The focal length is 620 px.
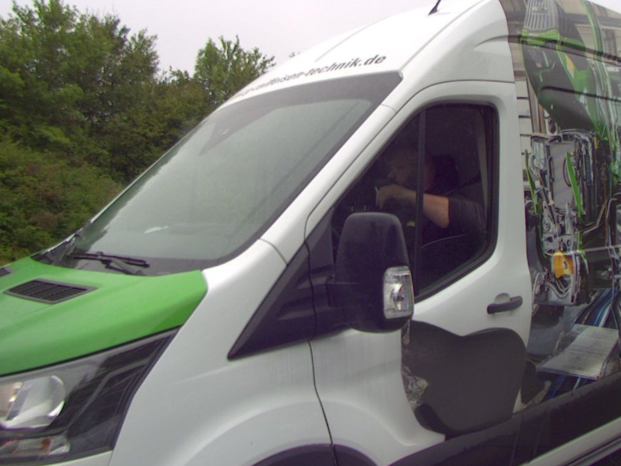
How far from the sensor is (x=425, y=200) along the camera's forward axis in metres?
2.53

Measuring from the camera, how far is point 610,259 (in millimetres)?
3018

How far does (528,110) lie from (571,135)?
346mm

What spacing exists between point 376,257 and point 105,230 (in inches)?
52.8

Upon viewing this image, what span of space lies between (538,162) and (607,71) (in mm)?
849

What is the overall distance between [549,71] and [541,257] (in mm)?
827

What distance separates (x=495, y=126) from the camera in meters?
2.69

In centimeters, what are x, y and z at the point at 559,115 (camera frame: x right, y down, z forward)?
(116, -53, 283)

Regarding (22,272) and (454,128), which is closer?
(22,272)

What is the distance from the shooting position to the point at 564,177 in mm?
2839

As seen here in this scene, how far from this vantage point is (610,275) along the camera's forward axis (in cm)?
303

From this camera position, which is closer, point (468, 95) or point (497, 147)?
point (468, 95)

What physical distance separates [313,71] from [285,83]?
20cm

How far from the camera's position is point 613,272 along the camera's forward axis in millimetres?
3021

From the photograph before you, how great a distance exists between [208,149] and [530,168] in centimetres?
182

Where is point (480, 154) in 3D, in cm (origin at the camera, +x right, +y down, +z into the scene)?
(80, -36, 287)

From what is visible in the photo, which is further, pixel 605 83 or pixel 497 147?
pixel 605 83

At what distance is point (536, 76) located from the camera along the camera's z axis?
8.93 feet

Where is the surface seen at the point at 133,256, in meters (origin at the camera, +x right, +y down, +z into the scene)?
(-0.68, 0.09, 2.40)

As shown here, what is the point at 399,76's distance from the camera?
2343 mm

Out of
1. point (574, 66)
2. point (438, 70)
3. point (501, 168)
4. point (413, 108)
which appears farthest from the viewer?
point (574, 66)

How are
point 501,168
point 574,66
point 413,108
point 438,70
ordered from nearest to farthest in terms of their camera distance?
point 413,108
point 438,70
point 501,168
point 574,66

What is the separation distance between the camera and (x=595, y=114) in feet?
9.85
